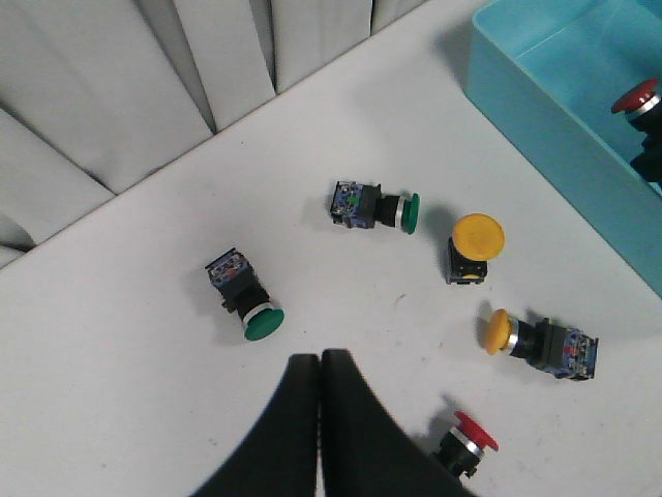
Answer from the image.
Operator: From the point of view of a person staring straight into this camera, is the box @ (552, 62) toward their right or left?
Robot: Left.
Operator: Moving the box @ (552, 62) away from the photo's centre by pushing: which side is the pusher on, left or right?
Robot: Left.
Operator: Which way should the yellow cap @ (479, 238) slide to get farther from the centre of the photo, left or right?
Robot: Right.
